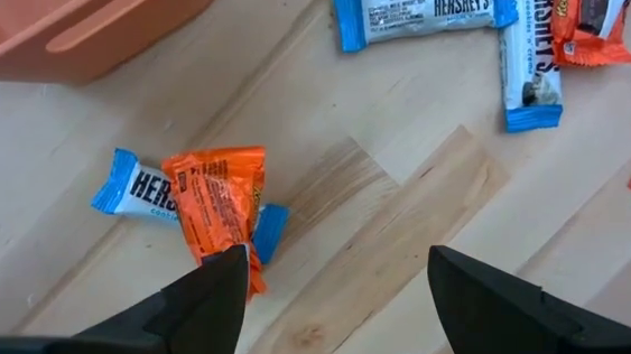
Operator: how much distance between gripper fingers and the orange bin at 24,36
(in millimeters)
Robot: 118
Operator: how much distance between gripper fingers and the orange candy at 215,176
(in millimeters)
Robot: 80
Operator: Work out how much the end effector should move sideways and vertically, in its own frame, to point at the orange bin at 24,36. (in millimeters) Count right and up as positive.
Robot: -97, 64
